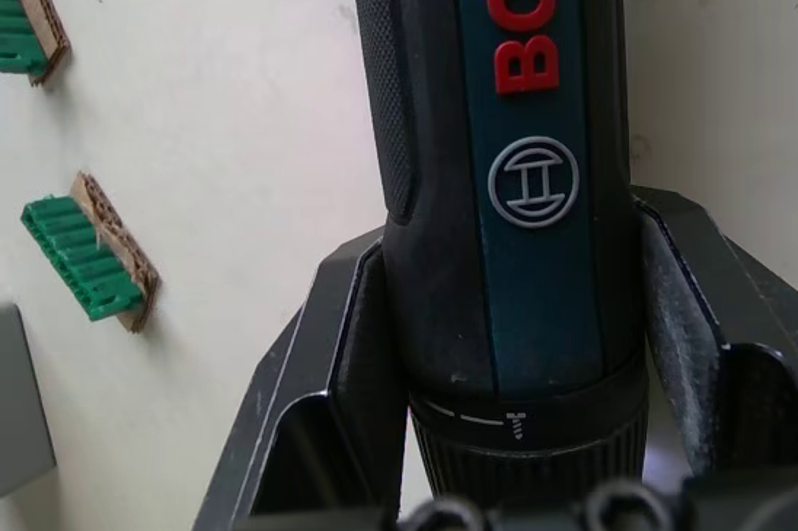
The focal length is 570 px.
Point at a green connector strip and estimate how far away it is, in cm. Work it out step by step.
Location: (98, 280)
Endpoints: (58, 273), (102, 242)
Size in the image = √((102 − 58)² + (273 − 242)²) = 54 px
Actual size ≈ 1.6 cm
Distance = focal length × actual size / size in the image = 570 × 1.6 / 54 = 16.9 cm
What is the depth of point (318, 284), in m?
0.08
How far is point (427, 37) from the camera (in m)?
0.07
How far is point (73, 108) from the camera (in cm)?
17.1
